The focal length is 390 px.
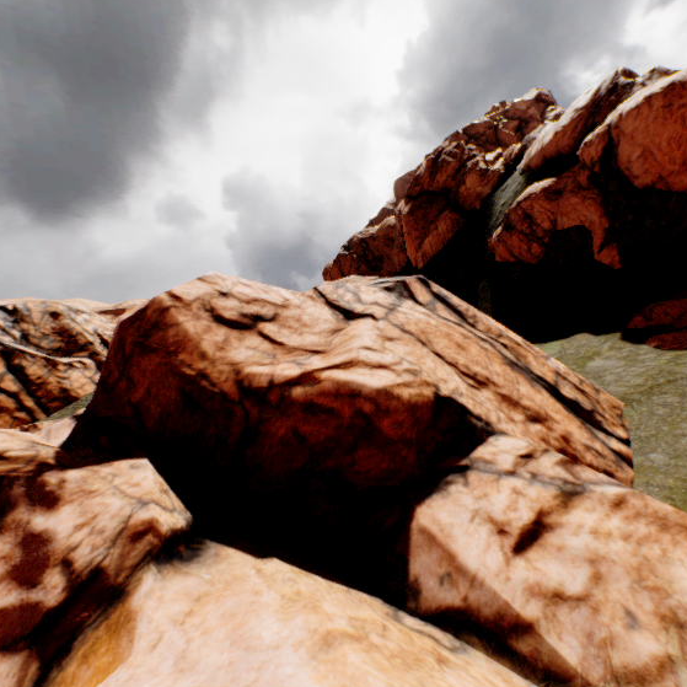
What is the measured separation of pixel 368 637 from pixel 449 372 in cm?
519

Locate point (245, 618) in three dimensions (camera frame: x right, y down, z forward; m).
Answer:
(-0.98, 2.75, 3.98)

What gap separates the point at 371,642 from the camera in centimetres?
367

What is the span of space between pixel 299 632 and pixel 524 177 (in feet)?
104

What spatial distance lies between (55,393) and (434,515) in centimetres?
4658

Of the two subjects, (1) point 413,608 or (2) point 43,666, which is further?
(1) point 413,608

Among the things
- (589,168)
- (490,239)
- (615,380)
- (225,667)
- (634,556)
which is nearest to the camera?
(225,667)

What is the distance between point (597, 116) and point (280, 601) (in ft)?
94.9

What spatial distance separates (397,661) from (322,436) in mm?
3225

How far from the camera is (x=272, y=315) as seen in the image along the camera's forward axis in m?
8.68

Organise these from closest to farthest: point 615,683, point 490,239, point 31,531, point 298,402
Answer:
point 615,683
point 31,531
point 298,402
point 490,239

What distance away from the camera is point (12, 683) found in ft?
12.3

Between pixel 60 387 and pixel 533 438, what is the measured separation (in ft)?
154

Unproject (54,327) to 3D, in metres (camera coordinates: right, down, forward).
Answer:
(-32.83, -1.83, 45.07)

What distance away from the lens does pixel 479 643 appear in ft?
14.5

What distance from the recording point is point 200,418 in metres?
6.84

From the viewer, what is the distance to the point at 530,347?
1274cm

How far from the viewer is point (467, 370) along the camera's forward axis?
29.2 ft

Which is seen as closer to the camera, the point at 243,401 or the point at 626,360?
the point at 243,401

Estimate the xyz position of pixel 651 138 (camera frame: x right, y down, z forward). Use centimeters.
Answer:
(1393, -926, 1747)

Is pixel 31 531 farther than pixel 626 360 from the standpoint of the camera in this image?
No

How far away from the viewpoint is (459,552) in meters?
4.99

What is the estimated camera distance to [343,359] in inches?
287
